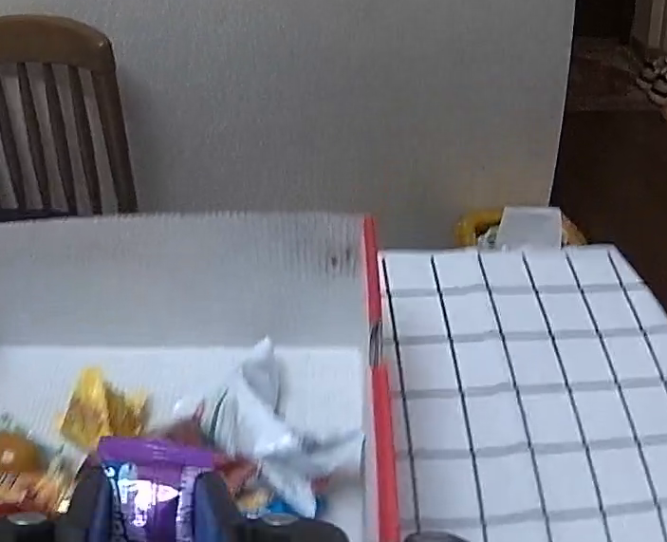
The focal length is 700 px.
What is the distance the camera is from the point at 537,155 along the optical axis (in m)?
1.299

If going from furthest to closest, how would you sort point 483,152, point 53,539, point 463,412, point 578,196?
point 578,196, point 483,152, point 463,412, point 53,539

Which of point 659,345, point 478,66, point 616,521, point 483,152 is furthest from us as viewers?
point 483,152

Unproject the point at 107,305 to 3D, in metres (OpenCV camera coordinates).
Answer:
(-0.145, 0.022, 0.438)

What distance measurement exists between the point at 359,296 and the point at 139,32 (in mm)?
792

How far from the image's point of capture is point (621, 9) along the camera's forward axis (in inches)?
106.99

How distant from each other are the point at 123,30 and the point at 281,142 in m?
0.331

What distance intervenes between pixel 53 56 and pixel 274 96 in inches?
14.55

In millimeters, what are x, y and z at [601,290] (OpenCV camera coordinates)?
(207, 12, 516)

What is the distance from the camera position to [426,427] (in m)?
0.420

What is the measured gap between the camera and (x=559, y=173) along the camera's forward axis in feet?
6.809

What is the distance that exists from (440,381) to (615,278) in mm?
185

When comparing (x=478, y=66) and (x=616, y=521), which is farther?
(x=478, y=66)

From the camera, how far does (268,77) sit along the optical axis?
1.133 meters

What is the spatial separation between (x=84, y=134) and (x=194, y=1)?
0.273 m

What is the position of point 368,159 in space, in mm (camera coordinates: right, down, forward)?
(67, -196, 1255)

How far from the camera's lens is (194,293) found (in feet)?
1.422

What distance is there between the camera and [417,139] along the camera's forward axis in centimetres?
124.5

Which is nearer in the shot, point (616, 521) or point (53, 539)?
point (53, 539)

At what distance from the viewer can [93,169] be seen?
1.086 metres

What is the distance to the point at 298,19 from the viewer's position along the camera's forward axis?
1.076 m

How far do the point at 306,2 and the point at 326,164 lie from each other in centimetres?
30.2

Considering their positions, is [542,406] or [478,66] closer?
[542,406]
